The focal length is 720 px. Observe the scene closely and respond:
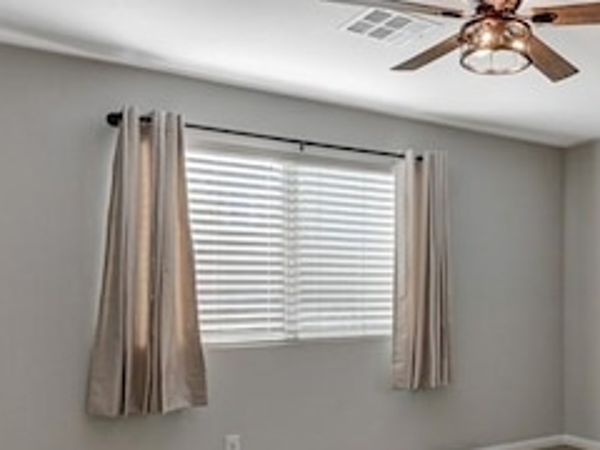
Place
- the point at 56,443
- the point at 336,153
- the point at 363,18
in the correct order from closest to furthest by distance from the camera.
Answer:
the point at 363,18 < the point at 56,443 < the point at 336,153

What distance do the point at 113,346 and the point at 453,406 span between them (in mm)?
2330

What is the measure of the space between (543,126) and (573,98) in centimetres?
75

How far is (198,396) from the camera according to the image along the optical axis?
418 centimetres

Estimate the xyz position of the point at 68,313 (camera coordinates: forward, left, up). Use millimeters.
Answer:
(4093, 1117, -471)

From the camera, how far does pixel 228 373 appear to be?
4418mm

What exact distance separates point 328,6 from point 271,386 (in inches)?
91.4

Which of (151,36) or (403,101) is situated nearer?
(151,36)

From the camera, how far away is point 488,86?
4.16 m

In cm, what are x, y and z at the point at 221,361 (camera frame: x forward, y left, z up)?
(441, 42, -80)

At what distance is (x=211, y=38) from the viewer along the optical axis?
3798 millimetres

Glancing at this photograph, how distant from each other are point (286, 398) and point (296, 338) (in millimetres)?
372

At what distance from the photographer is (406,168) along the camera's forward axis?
492 centimetres

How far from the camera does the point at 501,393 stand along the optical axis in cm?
523

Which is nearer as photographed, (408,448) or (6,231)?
(6,231)

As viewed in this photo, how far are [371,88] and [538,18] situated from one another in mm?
1940

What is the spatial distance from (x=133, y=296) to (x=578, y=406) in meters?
3.44

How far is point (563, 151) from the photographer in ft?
18.5

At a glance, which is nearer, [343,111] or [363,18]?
[363,18]

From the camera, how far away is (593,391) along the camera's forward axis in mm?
5217

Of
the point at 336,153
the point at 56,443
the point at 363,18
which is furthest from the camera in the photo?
the point at 336,153

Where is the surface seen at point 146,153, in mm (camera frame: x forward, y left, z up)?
(4213, 753, 360)

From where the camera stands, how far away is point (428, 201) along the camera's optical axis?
4891 millimetres
